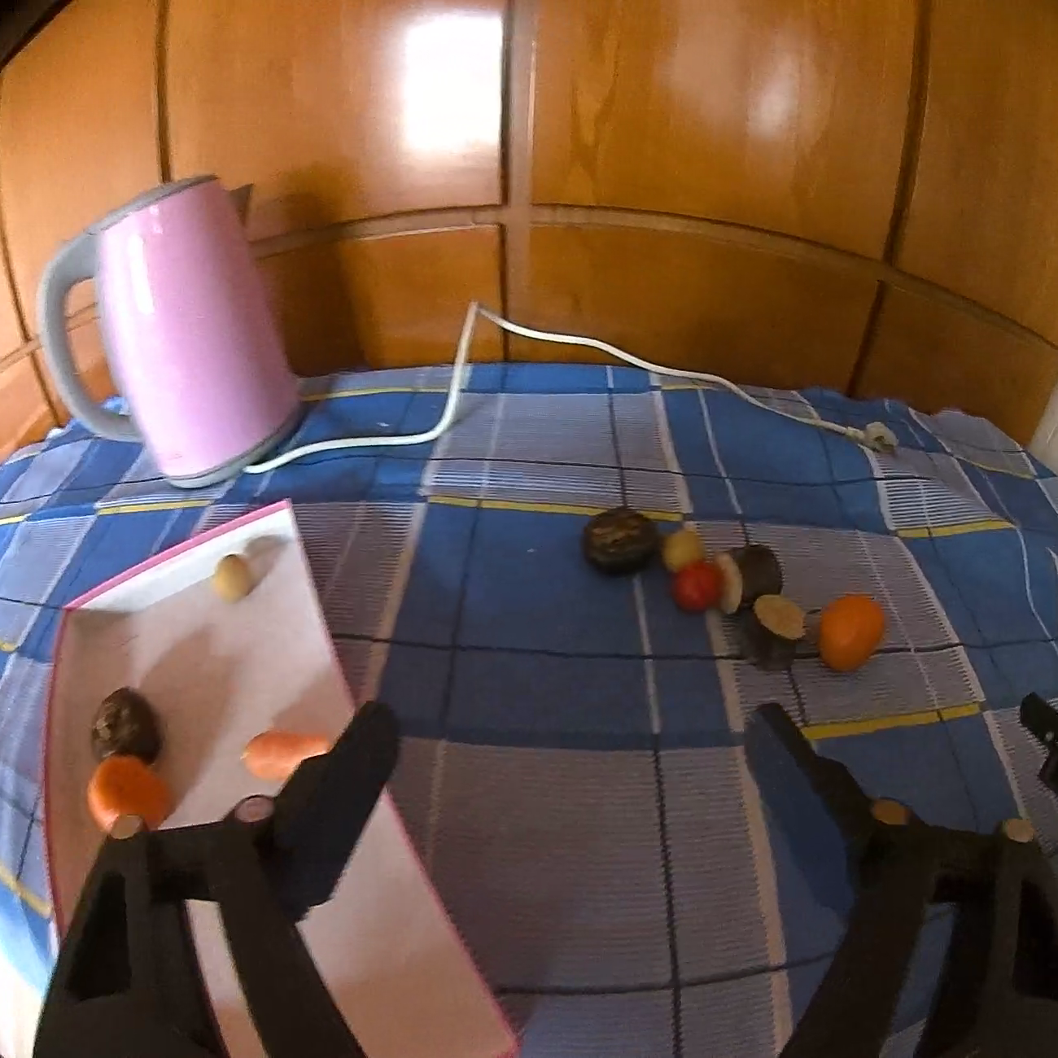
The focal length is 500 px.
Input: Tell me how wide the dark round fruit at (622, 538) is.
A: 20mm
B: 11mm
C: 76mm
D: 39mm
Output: D
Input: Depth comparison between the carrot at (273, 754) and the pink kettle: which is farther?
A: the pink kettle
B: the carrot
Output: A
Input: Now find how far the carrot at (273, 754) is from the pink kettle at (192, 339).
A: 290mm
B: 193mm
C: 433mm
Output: A
